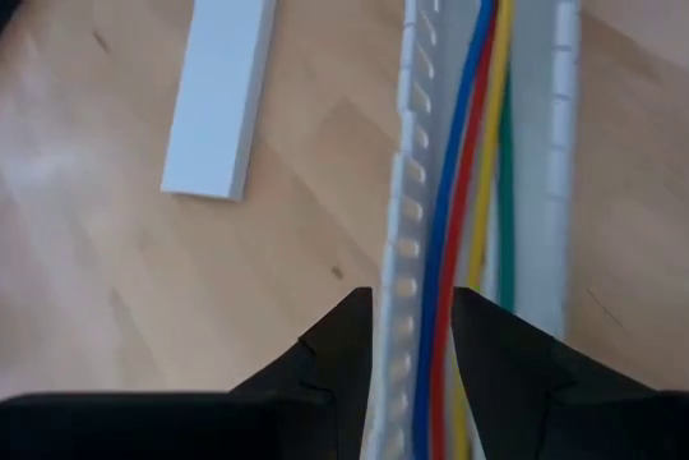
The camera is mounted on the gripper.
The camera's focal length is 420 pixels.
[INFO] shift to point the gripper at the white trough located at x=550, y=152 (millimetres): 53 to the right, 31 up
[INFO] fingertip plane to the white trough located at x=550, y=152 (millimetres): 58
